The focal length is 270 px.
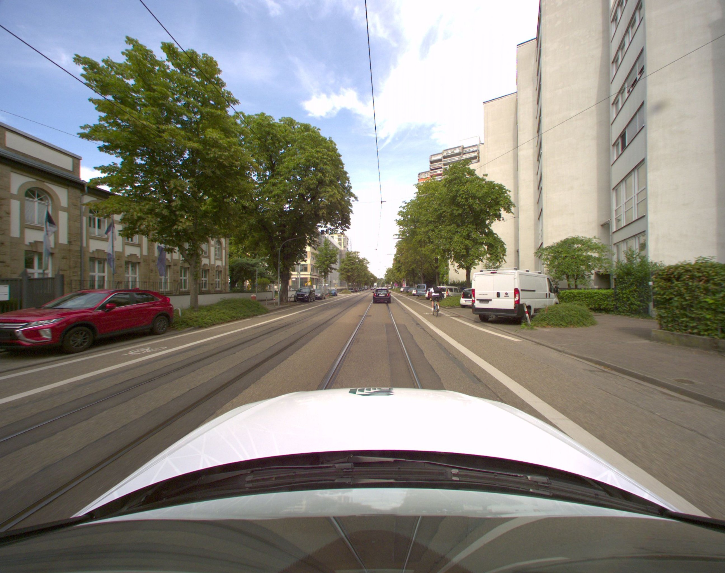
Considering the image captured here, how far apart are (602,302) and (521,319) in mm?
6879

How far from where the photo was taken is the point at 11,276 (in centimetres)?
1374

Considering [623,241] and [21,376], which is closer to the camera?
[21,376]

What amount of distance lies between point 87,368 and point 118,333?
11.0 ft

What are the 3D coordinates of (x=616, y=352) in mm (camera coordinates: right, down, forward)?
(5564, 1492, 6070)

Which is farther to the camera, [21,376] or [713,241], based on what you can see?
[713,241]

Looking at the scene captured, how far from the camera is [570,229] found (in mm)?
20849

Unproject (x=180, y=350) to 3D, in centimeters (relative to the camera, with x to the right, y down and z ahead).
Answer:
(-477, 164, 692)

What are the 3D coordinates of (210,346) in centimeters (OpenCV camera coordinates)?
(-417, 161, 720)

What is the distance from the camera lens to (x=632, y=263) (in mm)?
12999

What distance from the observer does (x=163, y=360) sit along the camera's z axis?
592cm

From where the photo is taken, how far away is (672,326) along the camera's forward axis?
22.2 feet

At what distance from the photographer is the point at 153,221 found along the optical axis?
35.0 feet

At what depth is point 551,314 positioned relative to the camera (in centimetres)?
1056

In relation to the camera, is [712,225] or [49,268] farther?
[49,268]

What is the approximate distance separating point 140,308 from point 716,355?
15.0 meters

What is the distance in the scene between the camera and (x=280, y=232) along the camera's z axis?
87.2 feet

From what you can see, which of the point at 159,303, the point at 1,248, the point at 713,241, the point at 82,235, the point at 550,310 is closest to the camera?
the point at 159,303

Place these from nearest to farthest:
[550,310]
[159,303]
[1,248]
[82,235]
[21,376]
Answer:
[21,376]
[159,303]
[550,310]
[1,248]
[82,235]

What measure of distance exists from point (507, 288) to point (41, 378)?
13.2 metres

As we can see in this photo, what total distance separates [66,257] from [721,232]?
3440 centimetres

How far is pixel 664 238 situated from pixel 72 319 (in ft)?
76.2

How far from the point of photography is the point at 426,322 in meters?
11.8
